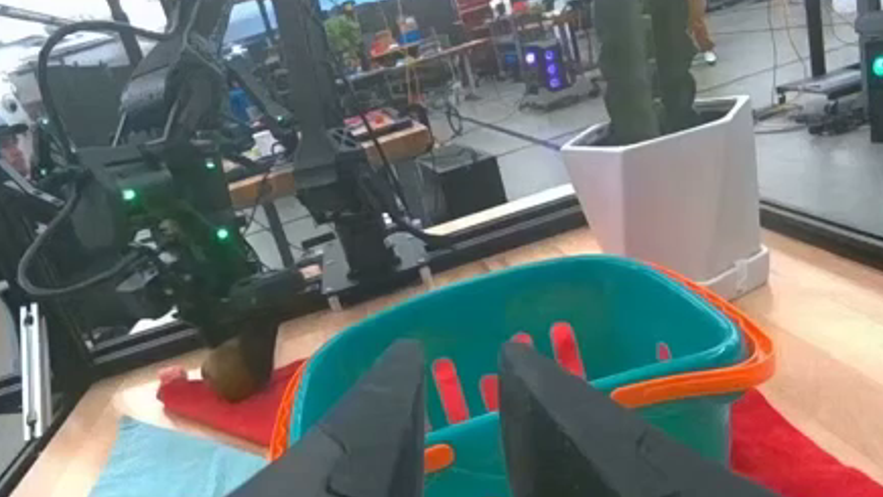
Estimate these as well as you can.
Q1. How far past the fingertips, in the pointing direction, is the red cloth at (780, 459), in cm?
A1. Approx. 18.2 centimetres.

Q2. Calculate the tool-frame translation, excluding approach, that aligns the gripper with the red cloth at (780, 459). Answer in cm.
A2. Go 18.2 centimetres to the right and 16.0 centimetres down.

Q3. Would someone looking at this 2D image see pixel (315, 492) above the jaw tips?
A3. No.

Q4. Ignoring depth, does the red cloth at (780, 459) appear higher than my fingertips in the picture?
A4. No.

